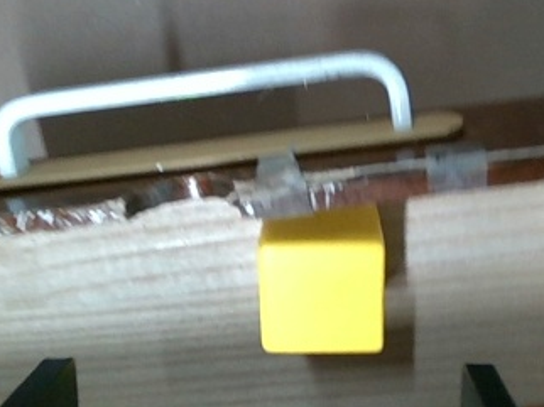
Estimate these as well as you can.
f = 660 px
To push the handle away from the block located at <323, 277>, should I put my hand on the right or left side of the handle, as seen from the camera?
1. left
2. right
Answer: 2
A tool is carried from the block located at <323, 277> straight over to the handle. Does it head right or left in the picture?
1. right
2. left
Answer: 2
